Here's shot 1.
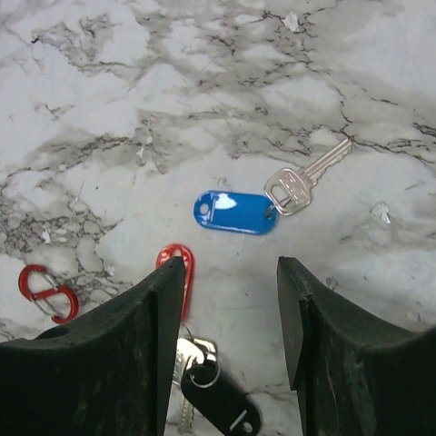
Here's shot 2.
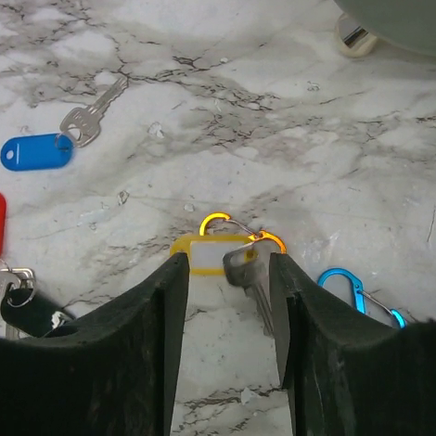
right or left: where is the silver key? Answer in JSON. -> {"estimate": "left"}
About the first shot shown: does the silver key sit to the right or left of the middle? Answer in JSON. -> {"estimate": "right"}
